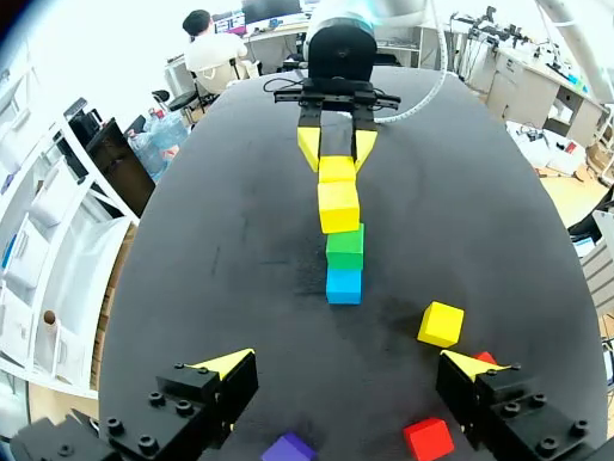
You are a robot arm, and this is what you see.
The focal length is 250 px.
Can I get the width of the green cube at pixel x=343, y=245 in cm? 3.0
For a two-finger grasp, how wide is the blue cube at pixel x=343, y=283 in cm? 3.0
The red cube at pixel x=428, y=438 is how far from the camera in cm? 15.3
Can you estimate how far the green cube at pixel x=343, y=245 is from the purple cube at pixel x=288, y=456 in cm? 17.9
